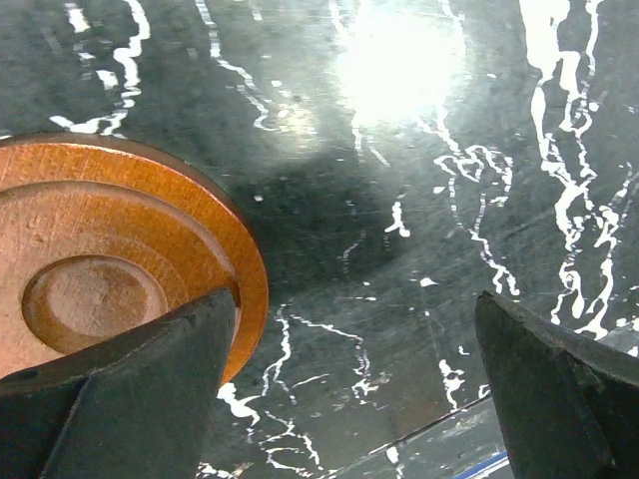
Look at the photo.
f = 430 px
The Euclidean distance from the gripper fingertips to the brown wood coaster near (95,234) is 83 millimeters.
